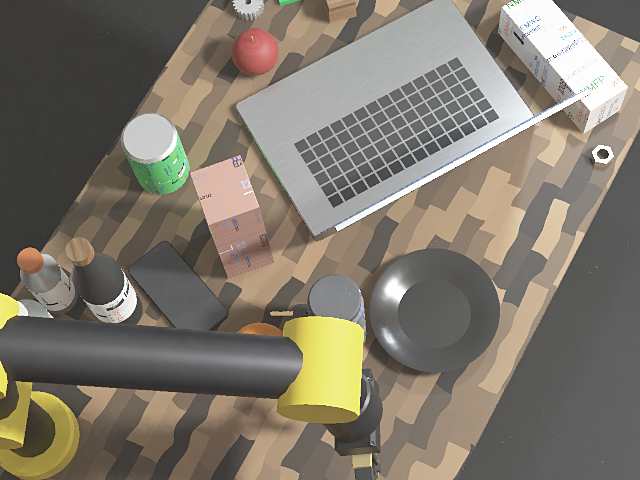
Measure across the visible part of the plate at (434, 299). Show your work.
True span ≈ 16.6 cm
Edge pixels: (434, 248), (434, 371)
Apparent span = 371 - 248 = 123 px
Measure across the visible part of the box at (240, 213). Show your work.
True span ≈ 6.6 cm
Edge pixels: (208, 226), (259, 207)
Apparent span = √((259 - 208)² + (226 - 207)²) = 54 px
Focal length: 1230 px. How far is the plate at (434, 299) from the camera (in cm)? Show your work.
Depth = focal length × true span / apparent span = 1230 × 16.6 / 123 = 166.0 cm
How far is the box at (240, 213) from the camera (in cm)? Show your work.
Depth = focal length × true span / apparent span = 1230 × 6.6 / 54 = 150.3 cm
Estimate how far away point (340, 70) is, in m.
1.74
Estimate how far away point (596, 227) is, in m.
2.36
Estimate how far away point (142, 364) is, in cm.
117.8
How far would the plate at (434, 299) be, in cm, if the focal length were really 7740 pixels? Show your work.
Depth = focal length × true span / apparent span = 7740 × 16.6 / 123 = 1044.6 cm
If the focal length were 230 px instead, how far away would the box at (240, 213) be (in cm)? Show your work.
Depth = focal length × true span / apparent span = 230 × 6.6 / 54 = 28.1 cm
